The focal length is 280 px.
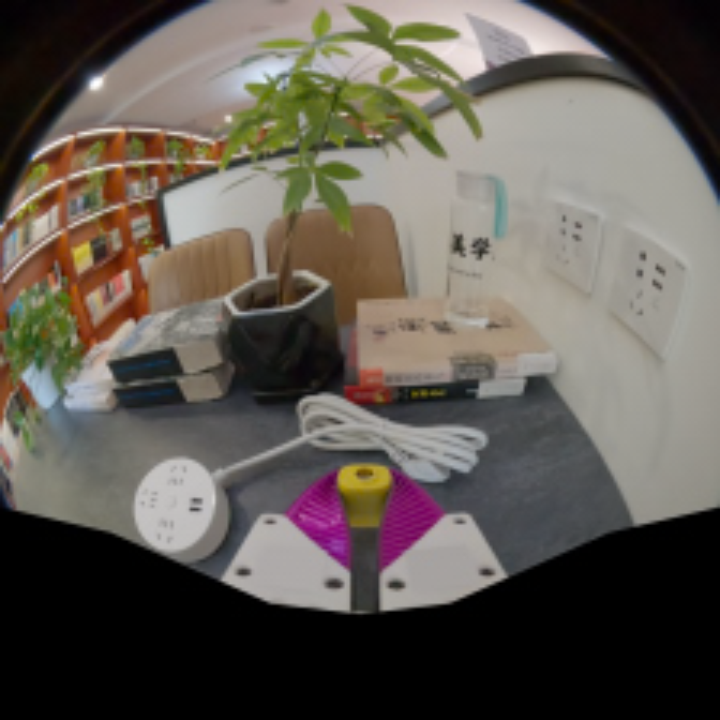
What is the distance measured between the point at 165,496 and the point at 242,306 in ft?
0.757

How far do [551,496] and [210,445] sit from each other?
0.347 m

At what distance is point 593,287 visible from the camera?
0.669ft

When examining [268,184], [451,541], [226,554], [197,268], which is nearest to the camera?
[451,541]

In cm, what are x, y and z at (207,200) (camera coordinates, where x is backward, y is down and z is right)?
(-105.7, -77.4, -75.0)

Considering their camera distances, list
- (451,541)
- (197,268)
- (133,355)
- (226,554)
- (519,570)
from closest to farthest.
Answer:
(451,541), (519,570), (226,554), (133,355), (197,268)

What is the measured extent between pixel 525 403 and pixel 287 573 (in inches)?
12.03

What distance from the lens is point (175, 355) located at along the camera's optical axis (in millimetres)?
287

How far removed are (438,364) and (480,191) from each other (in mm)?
192

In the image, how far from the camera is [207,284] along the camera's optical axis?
2.467 feet

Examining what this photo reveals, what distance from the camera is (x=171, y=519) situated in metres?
0.162

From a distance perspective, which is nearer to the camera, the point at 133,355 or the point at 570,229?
the point at 570,229

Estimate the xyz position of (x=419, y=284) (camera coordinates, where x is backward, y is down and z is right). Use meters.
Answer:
(-0.867, -0.239, 0.188)

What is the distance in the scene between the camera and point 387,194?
111.1 centimetres

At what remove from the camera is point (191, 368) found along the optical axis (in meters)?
0.298

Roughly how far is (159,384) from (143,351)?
0.163 ft

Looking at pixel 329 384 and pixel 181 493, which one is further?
pixel 329 384

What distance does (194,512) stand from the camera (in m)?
0.172

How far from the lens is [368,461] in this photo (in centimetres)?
24.6

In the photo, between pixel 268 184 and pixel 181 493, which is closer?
pixel 181 493

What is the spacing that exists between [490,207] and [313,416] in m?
0.281

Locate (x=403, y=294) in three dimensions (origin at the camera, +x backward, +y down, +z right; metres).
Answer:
(-0.881, -0.209, 0.137)

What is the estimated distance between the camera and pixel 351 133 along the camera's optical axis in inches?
7.01
